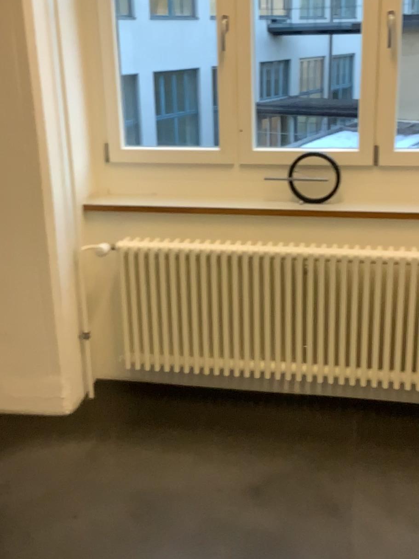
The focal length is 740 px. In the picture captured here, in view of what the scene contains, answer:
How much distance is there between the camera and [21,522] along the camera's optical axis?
2.61 m

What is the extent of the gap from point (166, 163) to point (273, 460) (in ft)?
4.60

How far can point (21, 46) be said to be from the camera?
2818 millimetres

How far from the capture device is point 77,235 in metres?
3.41

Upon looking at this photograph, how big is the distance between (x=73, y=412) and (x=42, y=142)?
46.9 inches

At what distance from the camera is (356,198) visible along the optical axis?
10.4 ft

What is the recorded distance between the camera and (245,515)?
260cm

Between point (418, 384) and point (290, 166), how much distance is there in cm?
108

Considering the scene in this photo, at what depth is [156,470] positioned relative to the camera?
2.88m

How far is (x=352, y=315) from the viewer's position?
10.2 feet

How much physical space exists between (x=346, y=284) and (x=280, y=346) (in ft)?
1.33

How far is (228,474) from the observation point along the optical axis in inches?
112

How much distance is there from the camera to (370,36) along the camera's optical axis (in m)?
2.97

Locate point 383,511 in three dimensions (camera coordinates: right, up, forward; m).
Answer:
(0.60, -0.80, 2.58)

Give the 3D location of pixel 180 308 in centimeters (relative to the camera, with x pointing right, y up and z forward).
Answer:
(-13, -13, 325)

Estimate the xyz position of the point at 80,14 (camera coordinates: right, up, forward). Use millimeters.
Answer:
(-558, 1142, 3168)

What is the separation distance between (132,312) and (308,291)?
790 millimetres

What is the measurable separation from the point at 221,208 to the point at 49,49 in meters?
0.97
